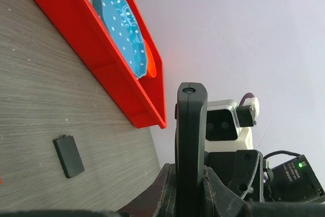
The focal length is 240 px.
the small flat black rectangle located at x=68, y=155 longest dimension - 61 mm
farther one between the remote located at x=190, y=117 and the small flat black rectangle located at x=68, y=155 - the small flat black rectangle
